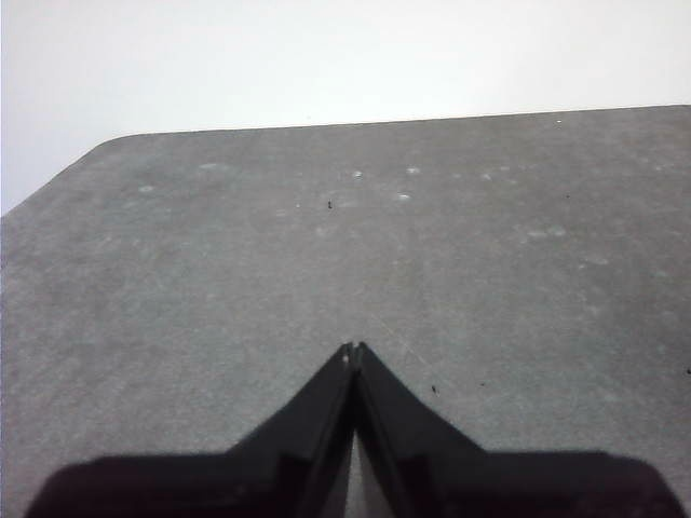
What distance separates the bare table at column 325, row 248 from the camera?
41.6 cm
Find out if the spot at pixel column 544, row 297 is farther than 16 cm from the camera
Yes
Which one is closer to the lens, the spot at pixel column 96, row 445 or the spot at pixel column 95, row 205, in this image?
The spot at pixel column 96, row 445
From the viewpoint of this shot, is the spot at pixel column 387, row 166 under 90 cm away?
Yes
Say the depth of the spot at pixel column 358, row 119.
72.7 cm
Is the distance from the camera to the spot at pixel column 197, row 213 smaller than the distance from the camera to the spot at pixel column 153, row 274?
No
